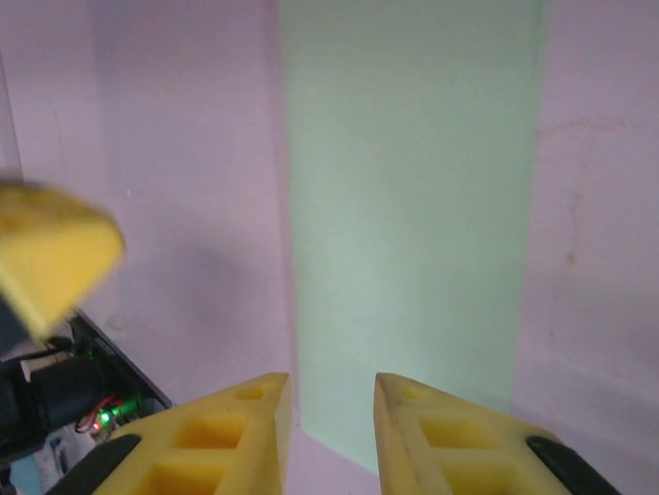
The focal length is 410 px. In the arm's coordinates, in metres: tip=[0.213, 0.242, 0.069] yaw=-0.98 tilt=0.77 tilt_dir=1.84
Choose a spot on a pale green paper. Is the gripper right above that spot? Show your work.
Pale green paper: at (413, 105)
Where the gripper would land: (453, 316)
Offset right in the picture ≈ -0.019 m
Offset up in the picture ≈ 0.069 m
Picture right, in the arm's axes = (cos(yaw), sin(yaw)) = (cos(-0.98), sin(-0.98)) = (0.557, -0.830)
Picture up, in the arm's axes = (-sin(yaw), cos(yaw)) = (0.830, 0.557)
Move = offset right × picture right + offset up × picture up = -0.019 × (0.557, -0.830) + 0.069 × (0.830, 0.557) = (0.047, 0.054) m
New position = tip + move = (0.213, 0.242) + (0.047, 0.054) = (0.260, 0.296) m
Distance to move = √(0.047² + 0.054²) = 0.072 m
Lined up (within 0.02 m)? 0.072 ≥ 0.02, so no
